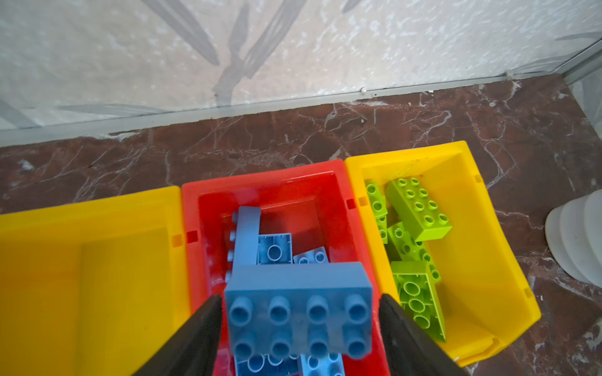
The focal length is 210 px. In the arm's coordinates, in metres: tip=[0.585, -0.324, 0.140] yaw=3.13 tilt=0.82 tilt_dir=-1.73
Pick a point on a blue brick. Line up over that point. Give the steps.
Blue brick: pixel (297, 312)
Where the gripper would land: (299, 305)
Gap right in the image ≈ -0.003 m
Gap up in the image ≈ 0.000 m
Image right, in the arm's axes = (cos(yaw), sin(yaw)) = (cos(3.13), sin(3.13)) = (-1.000, 0.012)
Image up, in the arm's axes = (-sin(yaw), cos(yaw)) = (-0.012, -1.000)
Move = gap right × image right + gap up × image up = -0.003 × (-1.000, 0.012) + 0.000 × (-0.012, -1.000) = (0.003, 0.000) m
New position = tip + move = (0.585, -0.324) + (0.003, 0.000) = (0.588, -0.324) m
Length of the move = √(0.003² + 0.000²) = 0.003 m
Lined up before the move (within 0.02 m)? 0.003 < 0.02, so yes
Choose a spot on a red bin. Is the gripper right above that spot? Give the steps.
Red bin: pixel (260, 178)
Where the gripper would land: (299, 305)
Gap right in the image ≈ -0.022 m
Gap up in the image ≈ 0.072 m
Image right, in the arm's axes = (cos(yaw), sin(yaw)) = (cos(3.13), sin(3.13)) = (-1.000, 0.012)
Image up, in the arm's axes = (-sin(yaw), cos(yaw)) = (-0.012, -1.000)
Move = gap right × image right + gap up × image up = -0.022 × (-1.000, 0.012) + 0.072 × (-0.012, -1.000) = (0.021, -0.072) m
New position = tip + move = (0.585, -0.324) + (0.021, -0.072) = (0.606, -0.396) m
Length of the move = √(0.021² + (-0.072)²) = 0.075 m
Lined up (within 0.02 m)? 0.075 ≥ 0.02, so no
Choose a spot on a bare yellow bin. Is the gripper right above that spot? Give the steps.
Bare yellow bin: pixel (97, 208)
Where the gripper would land: (299, 305)
Gap right in the image ≈ -0.122 m
Gap up in the image ≈ 0.048 m
Image right, in the arm's axes = (cos(yaw), sin(yaw)) = (cos(3.13), sin(3.13)) = (-1.000, 0.012)
Image up, in the arm's axes = (-sin(yaw), cos(yaw)) = (-0.012, -1.000)
Move = gap right × image right + gap up × image up = -0.122 × (-1.000, 0.012) + 0.048 × (-0.012, -1.000) = (0.121, -0.049) m
New position = tip + move = (0.585, -0.324) + (0.121, -0.049) = (0.706, -0.373) m
Length of the move = √(0.121² + (-0.049)²) = 0.131 m
Lined up (within 0.02 m)? 0.131 ≥ 0.02, so no
